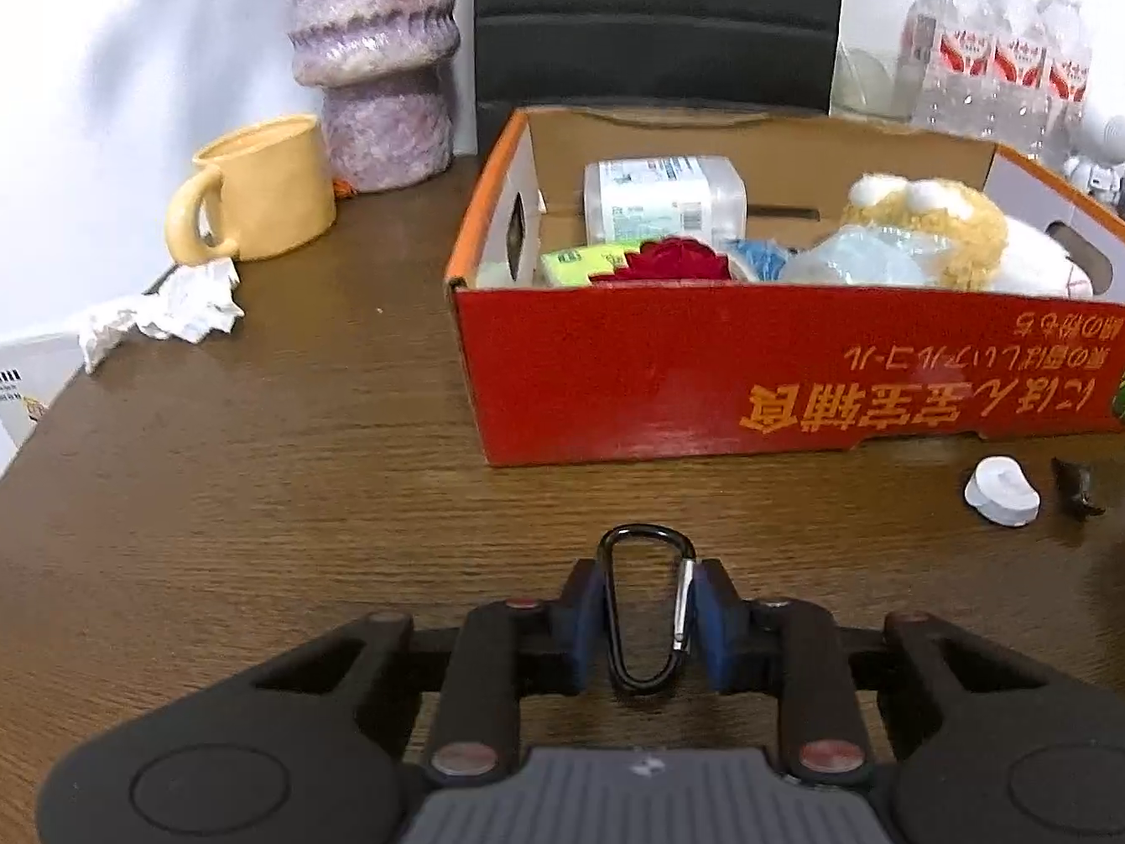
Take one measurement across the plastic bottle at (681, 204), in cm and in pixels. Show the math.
Physical size ~ 8.4 cm
Opposite edges: (583, 204), (747, 204)
Size in the image = 747 - 583 = 164 px
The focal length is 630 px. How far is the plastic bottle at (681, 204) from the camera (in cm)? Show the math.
Depth = focal length * physical size / size in the image = 630 * 8.4 / 164 = 32.3 cm
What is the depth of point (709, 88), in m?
0.396
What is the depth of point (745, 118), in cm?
34.6
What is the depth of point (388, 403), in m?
0.240
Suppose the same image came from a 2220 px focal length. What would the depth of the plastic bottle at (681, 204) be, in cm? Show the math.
Depth = focal length * physical size / size in the image = 2220 * 8.4 / 164 = 113.7 cm
